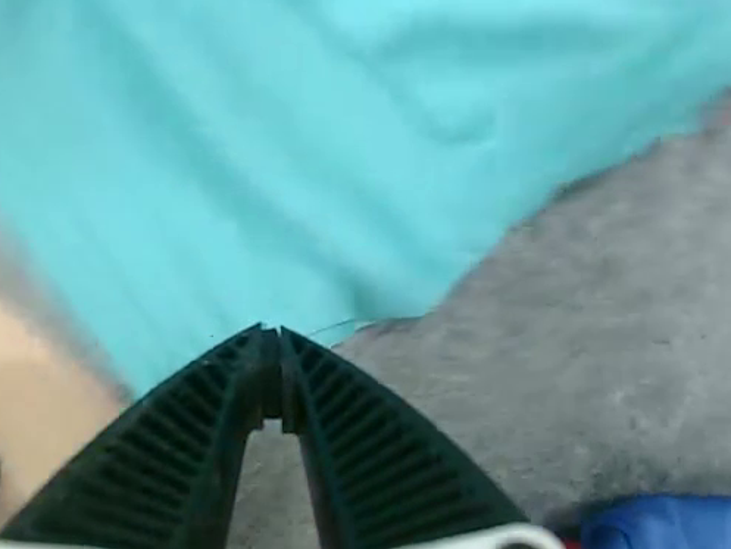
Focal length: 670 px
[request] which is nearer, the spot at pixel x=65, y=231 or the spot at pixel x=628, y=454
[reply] The spot at pixel x=65, y=231
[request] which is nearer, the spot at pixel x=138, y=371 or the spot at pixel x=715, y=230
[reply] The spot at pixel x=138, y=371
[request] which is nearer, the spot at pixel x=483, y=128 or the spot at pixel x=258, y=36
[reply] The spot at pixel x=258, y=36
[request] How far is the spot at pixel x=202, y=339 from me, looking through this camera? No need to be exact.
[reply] ~18 cm
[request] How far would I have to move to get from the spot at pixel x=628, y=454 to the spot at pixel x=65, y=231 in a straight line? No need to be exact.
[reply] ~19 cm
